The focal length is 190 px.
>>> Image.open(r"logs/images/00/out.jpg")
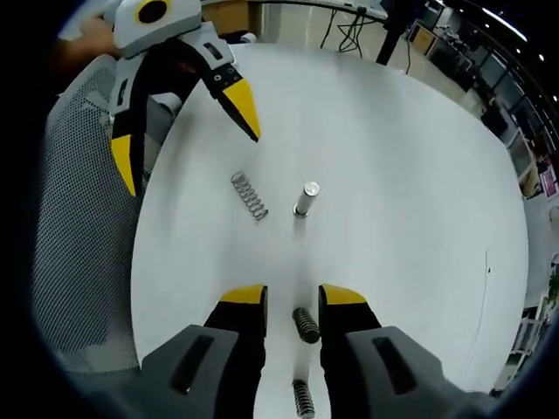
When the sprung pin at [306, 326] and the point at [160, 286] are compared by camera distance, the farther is the point at [160, 286].
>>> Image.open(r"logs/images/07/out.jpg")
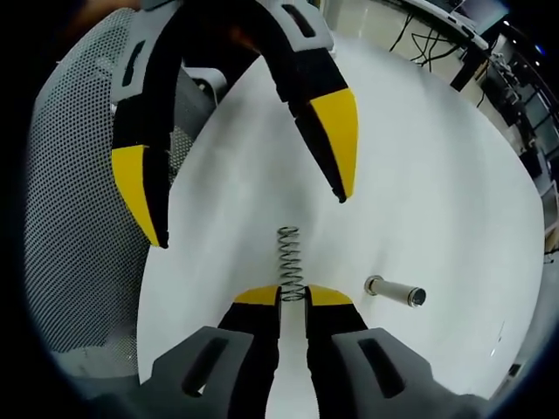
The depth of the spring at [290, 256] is 13.6 centimetres.
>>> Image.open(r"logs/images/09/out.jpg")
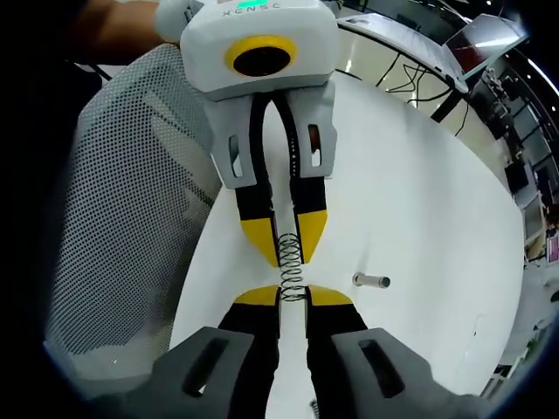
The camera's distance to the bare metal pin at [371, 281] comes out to 16.2 centimetres.
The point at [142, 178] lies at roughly 14.5 centimetres from the camera.
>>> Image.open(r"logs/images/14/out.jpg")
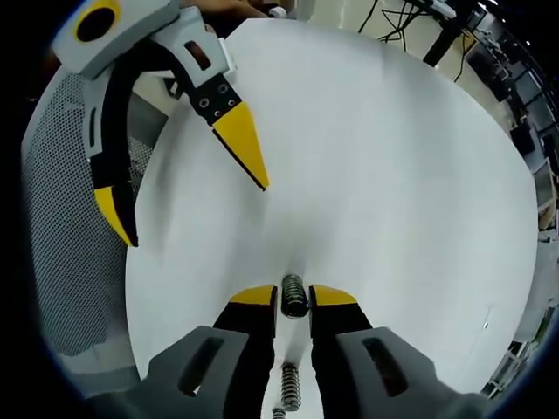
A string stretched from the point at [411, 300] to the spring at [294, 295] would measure 13.6 centimetres.
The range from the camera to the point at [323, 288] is 10.1 centimetres.
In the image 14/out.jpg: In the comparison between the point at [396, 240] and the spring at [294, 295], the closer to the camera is the spring at [294, 295].
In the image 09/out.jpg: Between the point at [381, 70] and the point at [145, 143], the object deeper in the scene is the point at [381, 70].
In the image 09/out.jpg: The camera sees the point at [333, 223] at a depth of 22.0 centimetres.
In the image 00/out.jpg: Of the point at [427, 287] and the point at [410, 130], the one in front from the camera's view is the point at [427, 287].
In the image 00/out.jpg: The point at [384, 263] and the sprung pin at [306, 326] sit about 11.7 centimetres from each other.
